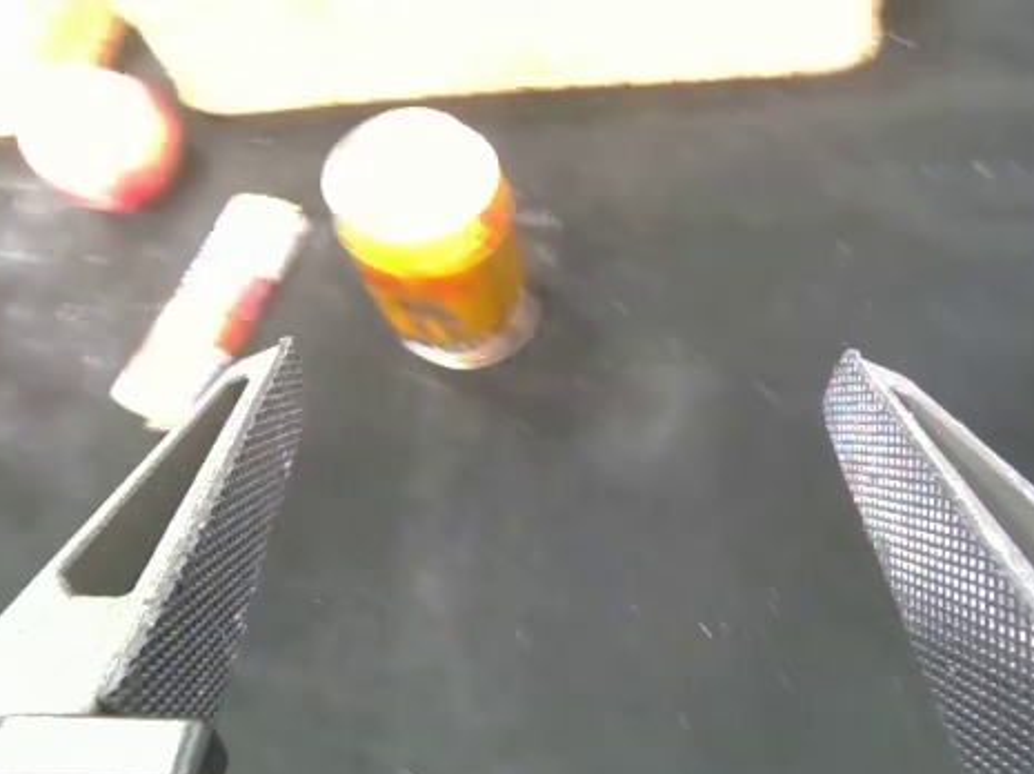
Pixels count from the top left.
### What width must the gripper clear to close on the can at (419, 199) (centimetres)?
about 6.4 centimetres

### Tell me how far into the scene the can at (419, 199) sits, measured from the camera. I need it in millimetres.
about 263 millimetres

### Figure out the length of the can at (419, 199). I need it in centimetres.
about 11.3 centimetres

